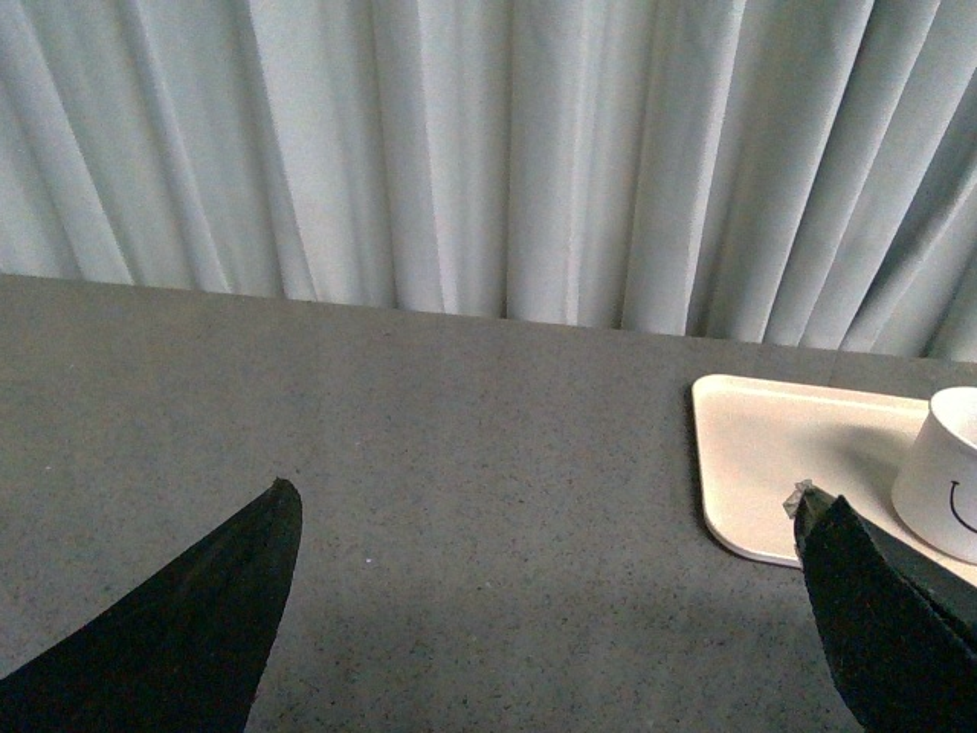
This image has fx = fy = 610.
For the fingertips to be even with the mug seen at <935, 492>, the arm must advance 0.221 m.
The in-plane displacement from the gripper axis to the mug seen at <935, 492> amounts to 0.279 m to the right and 0.190 m down.
